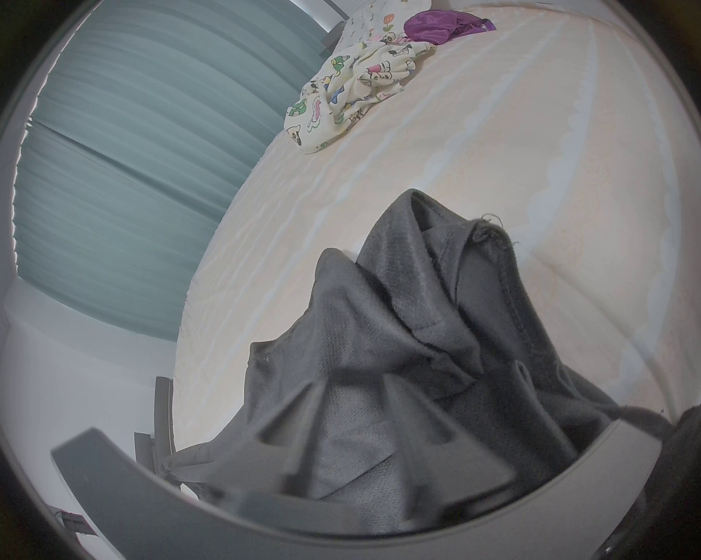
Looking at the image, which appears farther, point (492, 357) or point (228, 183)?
point (228, 183)

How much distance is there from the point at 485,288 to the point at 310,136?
30.1cm

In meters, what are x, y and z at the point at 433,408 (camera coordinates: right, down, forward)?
(0.042, 0.064, 0.079)

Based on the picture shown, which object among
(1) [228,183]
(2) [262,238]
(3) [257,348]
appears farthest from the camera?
(1) [228,183]

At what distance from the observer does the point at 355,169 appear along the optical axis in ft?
0.589

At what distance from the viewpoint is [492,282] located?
0.069 metres

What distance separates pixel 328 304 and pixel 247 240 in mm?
307

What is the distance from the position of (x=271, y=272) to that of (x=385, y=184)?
16.1 cm

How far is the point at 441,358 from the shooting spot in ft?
0.286

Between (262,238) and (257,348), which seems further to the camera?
(262,238)

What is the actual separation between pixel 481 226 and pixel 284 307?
0.545ft

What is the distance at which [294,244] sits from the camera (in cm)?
20.4

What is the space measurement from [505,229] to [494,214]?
0.036 feet

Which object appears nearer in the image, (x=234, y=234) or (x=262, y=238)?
(x=262, y=238)

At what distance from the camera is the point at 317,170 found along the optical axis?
0.789 ft

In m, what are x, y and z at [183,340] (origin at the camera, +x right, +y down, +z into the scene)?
(-0.746, 0.270, 0.652)

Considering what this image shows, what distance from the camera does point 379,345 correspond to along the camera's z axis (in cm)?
10.6

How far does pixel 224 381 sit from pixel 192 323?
20.58 inches

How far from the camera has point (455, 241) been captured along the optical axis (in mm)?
76

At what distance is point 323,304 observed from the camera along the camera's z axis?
0.427 feet

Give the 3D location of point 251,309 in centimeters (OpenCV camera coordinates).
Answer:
(-12.7, 3.8, 22.6)

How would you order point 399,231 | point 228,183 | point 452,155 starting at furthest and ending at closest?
point 228,183 > point 452,155 > point 399,231

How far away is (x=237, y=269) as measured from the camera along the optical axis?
32.6 centimetres
